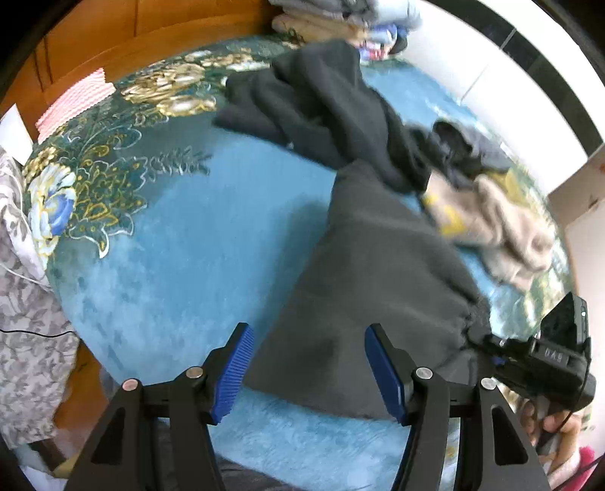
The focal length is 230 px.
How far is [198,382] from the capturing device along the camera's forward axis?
6.6 centimetres

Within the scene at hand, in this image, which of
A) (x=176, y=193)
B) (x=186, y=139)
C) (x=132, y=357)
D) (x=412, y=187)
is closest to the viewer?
(x=132, y=357)

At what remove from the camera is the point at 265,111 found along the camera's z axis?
0.304m

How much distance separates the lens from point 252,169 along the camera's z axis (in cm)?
28.5

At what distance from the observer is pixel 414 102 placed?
0.583 m

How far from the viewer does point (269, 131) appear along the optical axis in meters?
0.305

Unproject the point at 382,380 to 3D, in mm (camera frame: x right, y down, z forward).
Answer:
(31, 48, 82)

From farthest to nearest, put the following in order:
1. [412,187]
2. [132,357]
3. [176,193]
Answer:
[412,187] → [176,193] → [132,357]

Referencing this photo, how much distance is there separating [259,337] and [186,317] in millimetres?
74

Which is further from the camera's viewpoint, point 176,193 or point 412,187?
point 412,187

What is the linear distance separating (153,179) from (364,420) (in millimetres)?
382

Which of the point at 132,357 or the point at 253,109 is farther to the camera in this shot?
the point at 253,109

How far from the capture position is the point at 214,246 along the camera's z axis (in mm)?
231

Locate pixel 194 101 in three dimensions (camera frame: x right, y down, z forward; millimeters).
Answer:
(-218, -316, 332)

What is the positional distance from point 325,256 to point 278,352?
82mm

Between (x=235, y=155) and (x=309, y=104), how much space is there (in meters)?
0.147

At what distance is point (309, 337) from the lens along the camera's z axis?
0.157 metres

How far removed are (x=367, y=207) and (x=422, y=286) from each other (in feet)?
0.274

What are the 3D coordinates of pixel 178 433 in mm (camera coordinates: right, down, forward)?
(-35, 47, 43)

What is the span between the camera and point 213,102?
339 millimetres

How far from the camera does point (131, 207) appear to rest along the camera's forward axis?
0.218m

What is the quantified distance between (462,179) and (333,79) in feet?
1.069
